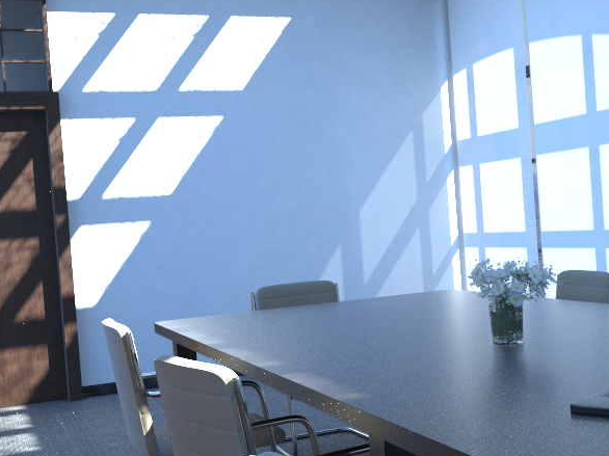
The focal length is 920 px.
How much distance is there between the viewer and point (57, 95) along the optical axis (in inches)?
292

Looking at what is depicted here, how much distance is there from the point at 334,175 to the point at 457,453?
651 cm

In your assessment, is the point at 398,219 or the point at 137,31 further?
the point at 398,219

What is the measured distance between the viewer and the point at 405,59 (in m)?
8.53

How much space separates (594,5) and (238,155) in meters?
3.18

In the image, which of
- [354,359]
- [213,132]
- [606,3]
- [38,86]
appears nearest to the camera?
[354,359]

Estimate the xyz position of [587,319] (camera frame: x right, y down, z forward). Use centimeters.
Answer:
(115, 37, 366)

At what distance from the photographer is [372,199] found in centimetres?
839

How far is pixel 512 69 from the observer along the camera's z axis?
7604 millimetres

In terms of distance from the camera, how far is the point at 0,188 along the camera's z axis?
291 inches

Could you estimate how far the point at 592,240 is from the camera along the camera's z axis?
22.1 feet

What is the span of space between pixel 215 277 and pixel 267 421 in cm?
488

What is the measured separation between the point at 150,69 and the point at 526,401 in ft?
19.9

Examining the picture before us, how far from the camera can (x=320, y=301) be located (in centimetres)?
555

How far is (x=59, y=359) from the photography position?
752 centimetres

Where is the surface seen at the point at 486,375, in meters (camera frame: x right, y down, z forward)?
(0.52, 0.43, 2.62)

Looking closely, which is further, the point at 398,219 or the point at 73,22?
the point at 398,219

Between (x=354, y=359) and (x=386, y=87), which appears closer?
(x=354, y=359)

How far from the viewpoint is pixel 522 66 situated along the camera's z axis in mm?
7472

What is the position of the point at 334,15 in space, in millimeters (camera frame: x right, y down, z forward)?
(270, -1911, 8294)

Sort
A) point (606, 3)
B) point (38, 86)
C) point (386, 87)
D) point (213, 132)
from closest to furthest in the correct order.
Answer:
point (606, 3) < point (38, 86) < point (213, 132) < point (386, 87)

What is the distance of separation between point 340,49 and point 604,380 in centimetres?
627

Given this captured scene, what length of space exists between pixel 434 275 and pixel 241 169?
6.86 ft
